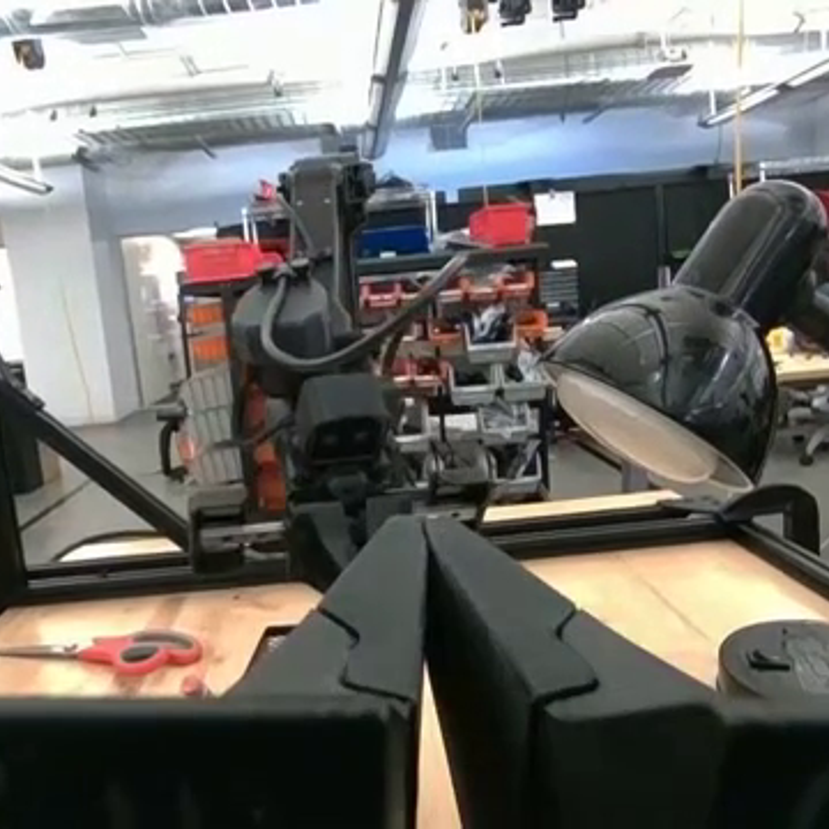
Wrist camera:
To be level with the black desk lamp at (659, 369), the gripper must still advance 262 mm.
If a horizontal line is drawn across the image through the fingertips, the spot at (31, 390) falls above it.
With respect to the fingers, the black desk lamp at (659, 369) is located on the right.
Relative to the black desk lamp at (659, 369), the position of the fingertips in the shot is lower.
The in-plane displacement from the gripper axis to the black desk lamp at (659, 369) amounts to 147 mm right and 54 mm down.
